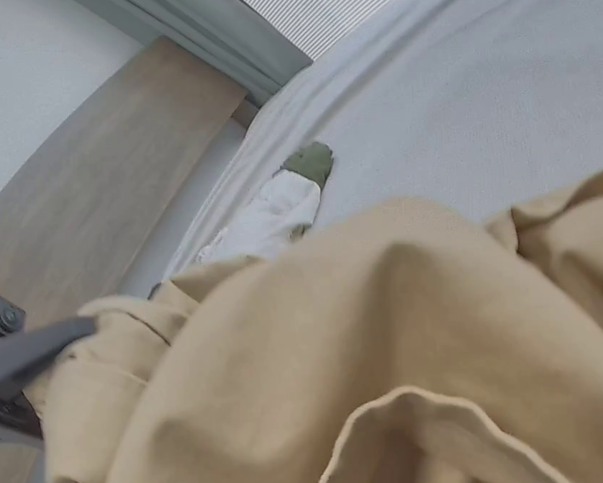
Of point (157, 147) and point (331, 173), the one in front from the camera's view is point (331, 173).
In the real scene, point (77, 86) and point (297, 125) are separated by 841 mm, point to point.
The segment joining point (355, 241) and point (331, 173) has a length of 359 mm.
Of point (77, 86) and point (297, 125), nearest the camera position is point (297, 125).
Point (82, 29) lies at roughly 1179 mm from the camera.
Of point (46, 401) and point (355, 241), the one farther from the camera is point (46, 401).
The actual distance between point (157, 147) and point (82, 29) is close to 605 mm.
